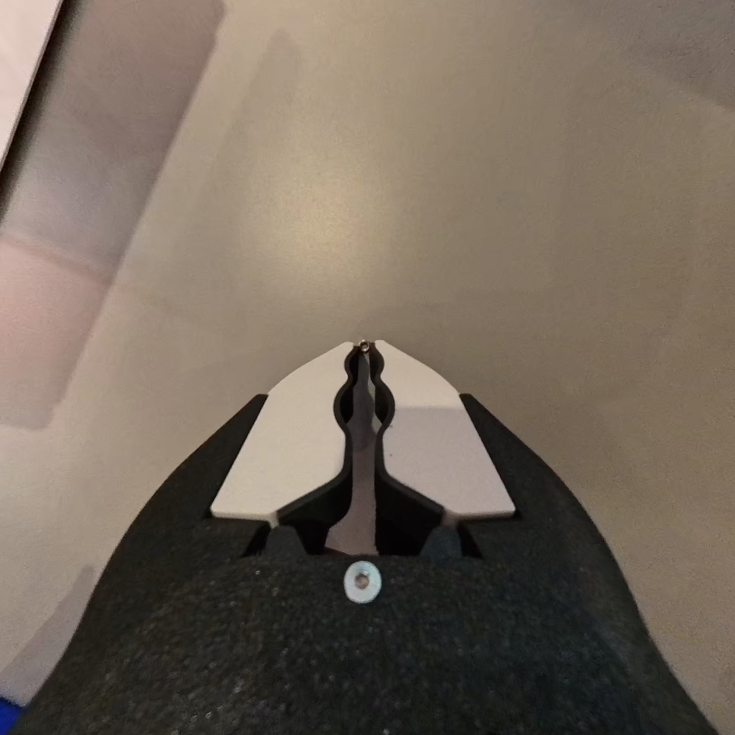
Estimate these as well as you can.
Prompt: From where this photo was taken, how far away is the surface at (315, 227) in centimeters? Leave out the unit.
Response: 14.2

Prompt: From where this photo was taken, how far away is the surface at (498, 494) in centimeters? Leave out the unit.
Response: 6.7

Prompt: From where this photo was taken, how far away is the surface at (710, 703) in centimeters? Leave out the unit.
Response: 15.5

